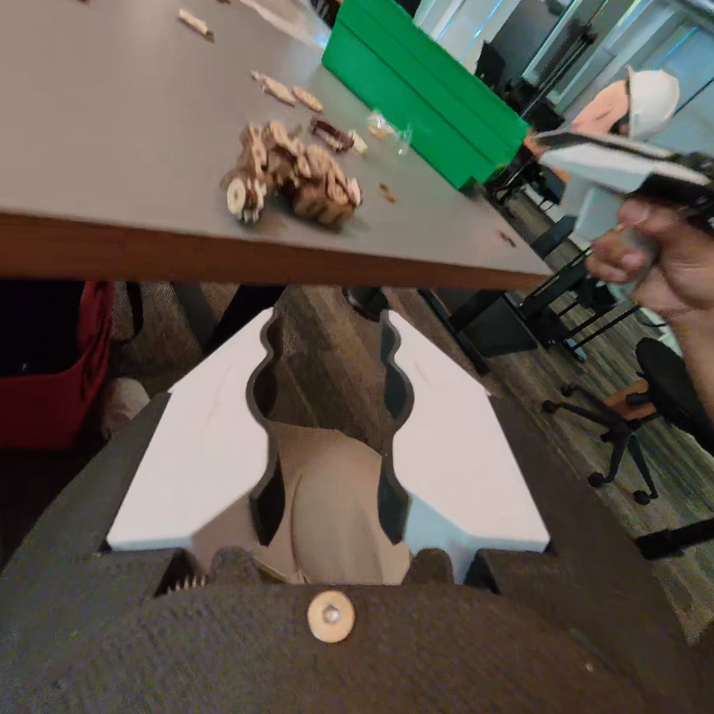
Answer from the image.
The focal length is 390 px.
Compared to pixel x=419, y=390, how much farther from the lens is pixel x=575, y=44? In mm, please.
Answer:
approximately 1003mm
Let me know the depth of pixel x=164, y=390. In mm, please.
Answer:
approximately 908mm
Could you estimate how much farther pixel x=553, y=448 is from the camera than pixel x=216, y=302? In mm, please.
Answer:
approximately 695mm
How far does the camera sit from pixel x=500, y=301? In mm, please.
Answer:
approximately 2731mm
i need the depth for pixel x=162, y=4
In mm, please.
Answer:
approximately 312mm
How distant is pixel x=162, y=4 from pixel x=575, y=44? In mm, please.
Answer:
approximately 1242mm
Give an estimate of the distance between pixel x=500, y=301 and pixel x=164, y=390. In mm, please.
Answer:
approximately 2376mm
